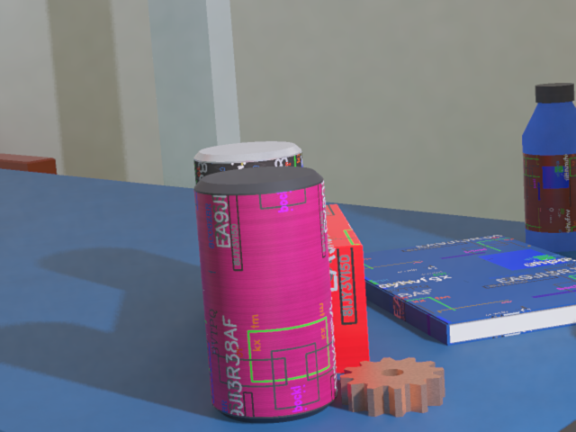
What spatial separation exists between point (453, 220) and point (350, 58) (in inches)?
86.93

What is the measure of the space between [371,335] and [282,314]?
6.68 inches

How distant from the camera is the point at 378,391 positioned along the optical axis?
618 millimetres

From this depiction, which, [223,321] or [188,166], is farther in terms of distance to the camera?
[188,166]

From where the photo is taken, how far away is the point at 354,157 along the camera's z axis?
3.327 meters

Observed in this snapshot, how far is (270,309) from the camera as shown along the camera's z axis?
0.605 metres

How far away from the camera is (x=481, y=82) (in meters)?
3.441

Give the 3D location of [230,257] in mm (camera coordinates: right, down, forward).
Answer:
(-28, 21, 604)

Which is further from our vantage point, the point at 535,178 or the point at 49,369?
the point at 535,178

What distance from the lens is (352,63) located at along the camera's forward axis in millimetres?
3287

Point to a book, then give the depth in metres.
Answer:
(473, 288), 0.807 metres

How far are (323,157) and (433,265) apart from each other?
242.1 centimetres

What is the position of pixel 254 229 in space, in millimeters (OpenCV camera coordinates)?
(-16, 7, 598)

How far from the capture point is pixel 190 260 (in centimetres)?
102.4

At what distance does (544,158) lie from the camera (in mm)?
950

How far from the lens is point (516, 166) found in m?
3.520

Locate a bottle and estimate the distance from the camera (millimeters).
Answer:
(551, 169), 950 millimeters

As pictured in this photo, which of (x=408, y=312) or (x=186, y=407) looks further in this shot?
(x=408, y=312)

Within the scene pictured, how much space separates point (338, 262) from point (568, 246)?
1.107ft
